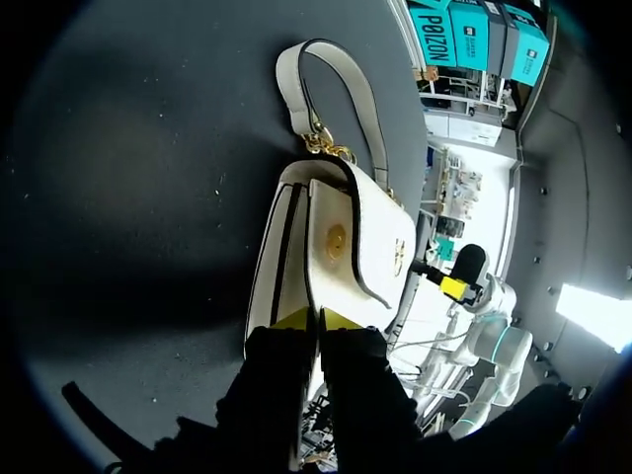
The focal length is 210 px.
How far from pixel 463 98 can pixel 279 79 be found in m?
3.904

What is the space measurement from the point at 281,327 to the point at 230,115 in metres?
0.097

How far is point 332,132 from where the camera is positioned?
143mm

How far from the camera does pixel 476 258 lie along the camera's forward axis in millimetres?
314

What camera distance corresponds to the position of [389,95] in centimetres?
23.3

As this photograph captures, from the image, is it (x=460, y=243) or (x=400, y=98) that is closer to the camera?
(x=400, y=98)

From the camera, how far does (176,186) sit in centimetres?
6.7

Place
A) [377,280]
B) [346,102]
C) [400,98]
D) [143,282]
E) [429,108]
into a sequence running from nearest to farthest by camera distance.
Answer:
[143,282] → [377,280] → [346,102] → [400,98] → [429,108]

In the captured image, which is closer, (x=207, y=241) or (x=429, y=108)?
(x=207, y=241)

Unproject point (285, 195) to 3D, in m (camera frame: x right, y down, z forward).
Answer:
(-0.016, -0.022, 0.110)

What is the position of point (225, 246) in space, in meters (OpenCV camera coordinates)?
(-0.043, 0.005, 0.094)

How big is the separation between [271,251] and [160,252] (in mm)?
58

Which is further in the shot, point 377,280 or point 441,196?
point 441,196

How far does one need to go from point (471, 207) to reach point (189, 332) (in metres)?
5.255

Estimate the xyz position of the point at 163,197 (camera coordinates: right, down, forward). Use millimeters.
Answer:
(-58, -14, 63)

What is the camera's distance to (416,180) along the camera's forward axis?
50.0 centimetres

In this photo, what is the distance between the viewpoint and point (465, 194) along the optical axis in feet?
12.720

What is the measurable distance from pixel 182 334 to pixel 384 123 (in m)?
0.289

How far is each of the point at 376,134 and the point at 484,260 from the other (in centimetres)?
31.5

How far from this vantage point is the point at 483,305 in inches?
12.38

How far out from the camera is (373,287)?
11.4 cm

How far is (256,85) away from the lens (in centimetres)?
8.1

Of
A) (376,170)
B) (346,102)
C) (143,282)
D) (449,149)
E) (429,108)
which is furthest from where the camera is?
(449,149)
